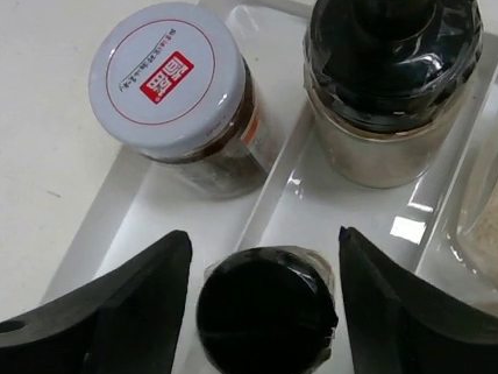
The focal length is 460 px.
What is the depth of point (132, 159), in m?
0.253
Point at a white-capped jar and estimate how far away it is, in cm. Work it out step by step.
Location: (173, 93)
Endpoints: (154, 160), (230, 33)
Apparent size = sqrt((230 - 154)**2 + (160 - 33)**2) = 148 px
Real size ~ 5.7 cm
Depth = focal length * real size / apparent size = 460 * 5.7 / 148 = 17.7 cm
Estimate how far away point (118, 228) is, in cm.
26.0
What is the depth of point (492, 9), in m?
0.262
